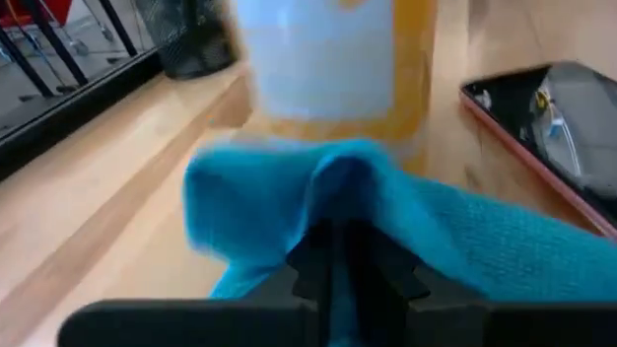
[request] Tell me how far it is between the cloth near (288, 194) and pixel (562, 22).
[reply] about 31 centimetres
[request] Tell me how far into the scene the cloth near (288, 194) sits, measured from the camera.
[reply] about 10 centimetres
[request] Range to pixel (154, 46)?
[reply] about 37 centimetres
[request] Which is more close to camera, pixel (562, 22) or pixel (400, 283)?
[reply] pixel (400, 283)
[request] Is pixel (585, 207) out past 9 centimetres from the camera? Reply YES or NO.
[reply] YES
